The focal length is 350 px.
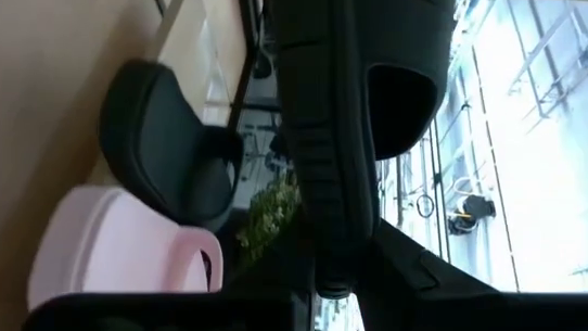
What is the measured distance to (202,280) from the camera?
0.306 meters

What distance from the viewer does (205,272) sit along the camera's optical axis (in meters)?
0.309

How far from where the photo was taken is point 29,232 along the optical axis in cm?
22.9

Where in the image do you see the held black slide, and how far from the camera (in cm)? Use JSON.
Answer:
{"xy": [352, 61], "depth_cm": 7.3}

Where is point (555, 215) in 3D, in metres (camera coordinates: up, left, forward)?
(-0.449, -2.357, 3.100)

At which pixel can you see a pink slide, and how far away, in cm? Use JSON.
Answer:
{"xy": [114, 255], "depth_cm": 19.0}

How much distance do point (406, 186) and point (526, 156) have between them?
1.443 meters

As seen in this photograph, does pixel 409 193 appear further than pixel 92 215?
Yes

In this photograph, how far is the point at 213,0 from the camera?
51.6 centimetres

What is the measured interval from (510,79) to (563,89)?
2.330 ft

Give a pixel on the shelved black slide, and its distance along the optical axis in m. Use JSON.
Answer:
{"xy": [168, 151], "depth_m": 0.253}

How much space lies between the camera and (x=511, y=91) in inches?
147.24

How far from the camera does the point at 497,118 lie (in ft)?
12.920

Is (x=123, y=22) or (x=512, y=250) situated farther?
(x=512, y=250)

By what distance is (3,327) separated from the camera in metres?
0.218

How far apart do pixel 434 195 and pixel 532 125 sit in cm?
135.3

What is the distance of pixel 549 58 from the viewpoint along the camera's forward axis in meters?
3.290

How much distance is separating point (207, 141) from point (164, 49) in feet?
0.287

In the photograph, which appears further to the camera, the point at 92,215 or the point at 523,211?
the point at 523,211

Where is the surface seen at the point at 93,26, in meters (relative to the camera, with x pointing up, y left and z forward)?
(0.106, 0.154, 0.266)
